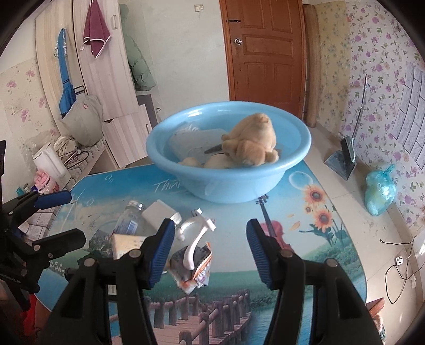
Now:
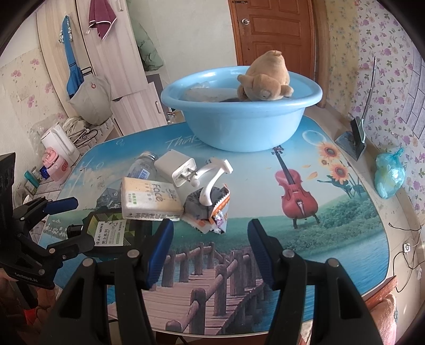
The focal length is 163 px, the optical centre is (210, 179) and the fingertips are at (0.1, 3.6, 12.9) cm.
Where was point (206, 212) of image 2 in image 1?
[189, 273]
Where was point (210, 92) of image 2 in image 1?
[196, 140]
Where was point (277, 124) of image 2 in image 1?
[261, 182]
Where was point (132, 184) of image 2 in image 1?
[122, 243]
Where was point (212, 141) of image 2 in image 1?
[198, 193]
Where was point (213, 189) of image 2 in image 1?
[196, 249]
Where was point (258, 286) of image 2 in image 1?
[236, 330]
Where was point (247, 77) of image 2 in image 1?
[231, 143]
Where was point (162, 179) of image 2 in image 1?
[149, 231]
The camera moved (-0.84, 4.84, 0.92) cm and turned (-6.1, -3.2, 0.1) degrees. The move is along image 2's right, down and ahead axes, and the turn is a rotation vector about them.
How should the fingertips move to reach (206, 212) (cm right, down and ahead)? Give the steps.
Same point in image 1: (189, 273)
Lens distortion: too large to triangulate
Depth: about 13.9 cm
Right of the camera = (x - centre x) * depth / focal length = (206 - 210) * 13.9 / 163 = -0.3 cm
Down from the camera = (y - centre y) * depth / focal length = (212 - 179) * 13.9 / 163 = 2.8 cm
Offset = (right, down, depth) - fingertips = (-0.3, 2.8, 13.9) - (0.1, 3.6, 12.9) = (-0.4, -0.8, 1.0) cm
Between the fingers? maybe
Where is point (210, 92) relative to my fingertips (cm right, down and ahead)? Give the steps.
Same point in image 1: (196, 140)
Lens distortion: too large to triangulate
Depth: about 22.9 cm
Right of the camera: about 0.0 cm
Down from the camera: about -13.6 cm
Offset = (right, down, depth) - fingertips = (0.0, -13.6, 22.9) - (0.1, 3.6, 12.9) = (-0.1, -17.2, 10.0) cm
Between the fingers? no
